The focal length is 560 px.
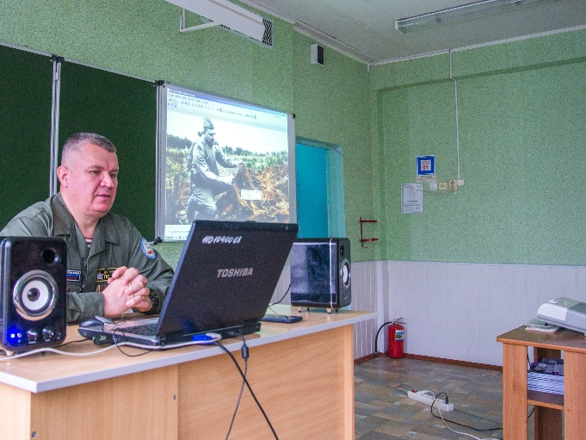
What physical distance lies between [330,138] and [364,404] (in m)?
2.31

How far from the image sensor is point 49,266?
1274 millimetres

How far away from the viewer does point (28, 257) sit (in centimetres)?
123

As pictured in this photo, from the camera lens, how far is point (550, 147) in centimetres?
485

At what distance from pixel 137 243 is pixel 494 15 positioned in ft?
11.0

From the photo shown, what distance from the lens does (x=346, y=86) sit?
532 cm

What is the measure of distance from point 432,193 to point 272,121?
6.70ft

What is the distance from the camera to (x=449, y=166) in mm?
5376

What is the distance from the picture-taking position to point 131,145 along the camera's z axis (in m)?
3.19

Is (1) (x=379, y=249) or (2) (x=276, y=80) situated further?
(1) (x=379, y=249)

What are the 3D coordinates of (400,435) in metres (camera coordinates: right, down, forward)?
(0.65, 1.30, 3.36)

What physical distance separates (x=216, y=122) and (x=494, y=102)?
280 cm

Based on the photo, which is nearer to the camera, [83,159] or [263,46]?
[83,159]

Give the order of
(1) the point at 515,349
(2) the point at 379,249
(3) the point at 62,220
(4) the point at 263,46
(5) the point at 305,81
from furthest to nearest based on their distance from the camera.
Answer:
(2) the point at 379,249, (5) the point at 305,81, (4) the point at 263,46, (1) the point at 515,349, (3) the point at 62,220

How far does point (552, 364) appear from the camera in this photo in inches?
105

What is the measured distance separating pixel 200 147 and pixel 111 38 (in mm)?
846

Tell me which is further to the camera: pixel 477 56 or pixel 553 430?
pixel 477 56

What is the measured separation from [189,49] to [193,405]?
2.68 metres

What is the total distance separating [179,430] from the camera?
1.43 meters

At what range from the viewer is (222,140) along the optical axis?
148 inches

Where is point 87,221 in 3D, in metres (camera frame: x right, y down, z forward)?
(-0.82, 0.01, 2.22)

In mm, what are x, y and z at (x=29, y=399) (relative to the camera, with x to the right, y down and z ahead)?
(-510, 347, 1075)

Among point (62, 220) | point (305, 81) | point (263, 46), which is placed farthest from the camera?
point (305, 81)
